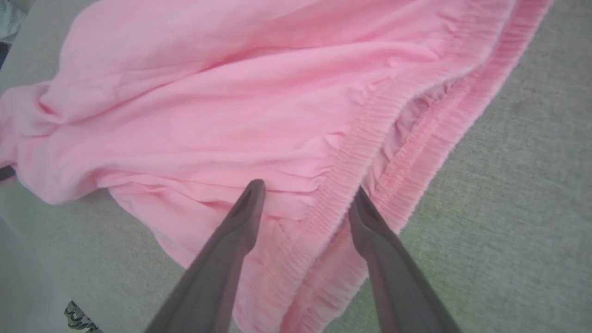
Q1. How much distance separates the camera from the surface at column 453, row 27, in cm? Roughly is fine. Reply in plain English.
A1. 10 centimeters or so.

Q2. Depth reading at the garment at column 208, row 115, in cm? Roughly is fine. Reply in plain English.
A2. Roughly 14 centimeters.

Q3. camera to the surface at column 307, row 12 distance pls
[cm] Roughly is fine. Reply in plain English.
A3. That's 11 centimeters.

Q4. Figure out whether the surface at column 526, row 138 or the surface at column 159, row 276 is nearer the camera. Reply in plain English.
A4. The surface at column 526, row 138, I think.

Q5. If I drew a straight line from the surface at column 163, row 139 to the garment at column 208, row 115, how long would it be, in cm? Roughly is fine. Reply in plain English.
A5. Best guess: 4 centimeters.

